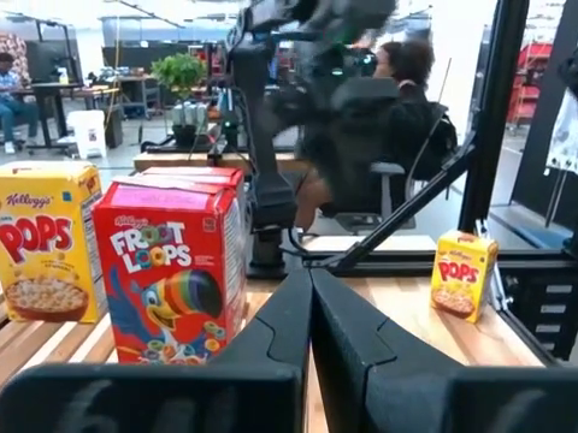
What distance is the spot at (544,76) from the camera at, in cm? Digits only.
345.9
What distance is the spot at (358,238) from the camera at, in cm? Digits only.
85.9
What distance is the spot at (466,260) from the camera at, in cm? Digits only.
57.4
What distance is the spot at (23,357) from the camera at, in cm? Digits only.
26.7
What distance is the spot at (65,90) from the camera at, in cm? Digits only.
474.6
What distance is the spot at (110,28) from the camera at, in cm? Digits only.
456.7
